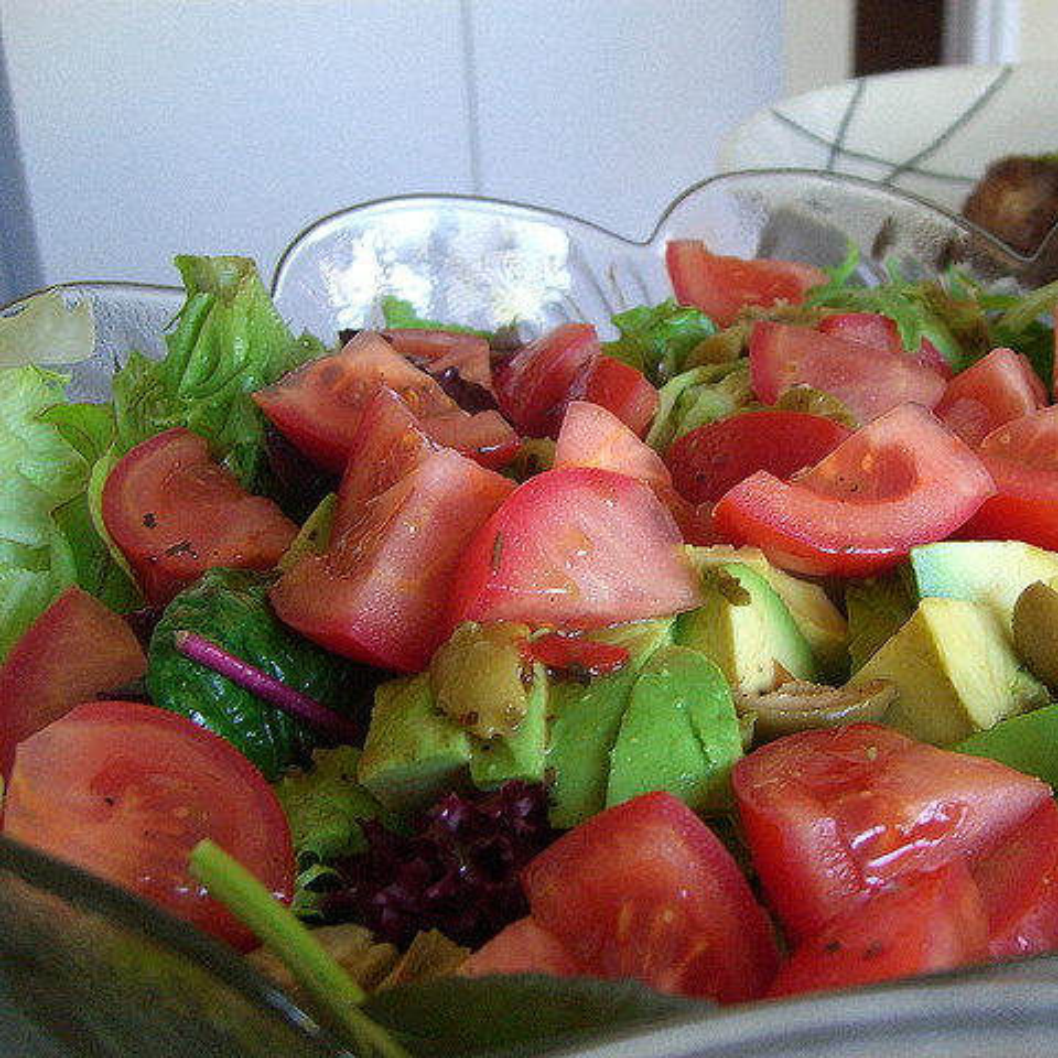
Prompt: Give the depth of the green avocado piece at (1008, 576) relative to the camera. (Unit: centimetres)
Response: roughly 33.0cm

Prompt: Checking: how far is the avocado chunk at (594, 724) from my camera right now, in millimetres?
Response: roughly 299mm

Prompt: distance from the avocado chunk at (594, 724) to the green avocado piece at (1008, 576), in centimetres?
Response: roughly 7.5cm

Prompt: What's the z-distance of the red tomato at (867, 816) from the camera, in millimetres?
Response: roughly 278mm

